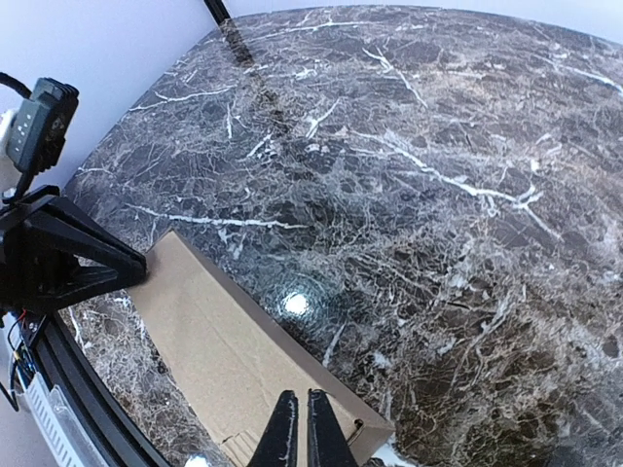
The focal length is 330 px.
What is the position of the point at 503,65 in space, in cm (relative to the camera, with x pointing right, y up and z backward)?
(24.7, 20.7, -32.2)

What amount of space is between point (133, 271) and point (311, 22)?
1.791 ft

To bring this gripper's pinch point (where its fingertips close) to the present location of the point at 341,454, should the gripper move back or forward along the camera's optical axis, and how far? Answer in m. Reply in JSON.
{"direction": "back", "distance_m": 0.033}

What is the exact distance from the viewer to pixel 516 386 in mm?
174

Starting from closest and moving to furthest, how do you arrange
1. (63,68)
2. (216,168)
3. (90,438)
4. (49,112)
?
1. (49,112)
2. (90,438)
3. (216,168)
4. (63,68)

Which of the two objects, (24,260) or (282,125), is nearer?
(24,260)

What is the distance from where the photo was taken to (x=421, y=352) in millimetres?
210

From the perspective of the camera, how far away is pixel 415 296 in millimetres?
232

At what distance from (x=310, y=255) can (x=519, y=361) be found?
0.605 feet

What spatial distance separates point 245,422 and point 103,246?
13.2 centimetres

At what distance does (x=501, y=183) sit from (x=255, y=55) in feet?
1.48

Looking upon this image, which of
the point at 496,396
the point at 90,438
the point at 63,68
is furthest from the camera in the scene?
the point at 63,68

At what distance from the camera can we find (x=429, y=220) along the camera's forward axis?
0.850 ft

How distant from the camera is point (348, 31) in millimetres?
466

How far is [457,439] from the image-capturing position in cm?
17.1

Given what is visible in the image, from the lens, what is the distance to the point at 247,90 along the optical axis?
458 millimetres

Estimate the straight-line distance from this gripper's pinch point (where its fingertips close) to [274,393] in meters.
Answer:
0.04

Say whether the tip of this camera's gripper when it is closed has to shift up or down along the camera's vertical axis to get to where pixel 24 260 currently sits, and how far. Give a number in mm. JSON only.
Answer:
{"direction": "up", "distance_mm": 36}

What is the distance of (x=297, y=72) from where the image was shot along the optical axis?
440mm

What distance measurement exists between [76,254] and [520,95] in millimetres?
427

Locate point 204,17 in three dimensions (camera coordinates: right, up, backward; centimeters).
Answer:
(-25.3, 56.4, -71.5)

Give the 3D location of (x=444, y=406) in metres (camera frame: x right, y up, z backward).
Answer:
(0.093, -0.113, -0.186)

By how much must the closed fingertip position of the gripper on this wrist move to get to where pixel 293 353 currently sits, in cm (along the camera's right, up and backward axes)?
(-0.5, -0.4, -5.6)

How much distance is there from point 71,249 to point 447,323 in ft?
0.82

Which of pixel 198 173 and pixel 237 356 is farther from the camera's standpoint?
pixel 198 173

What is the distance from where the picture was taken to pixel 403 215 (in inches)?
10.61

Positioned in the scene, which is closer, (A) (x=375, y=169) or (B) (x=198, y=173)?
(A) (x=375, y=169)
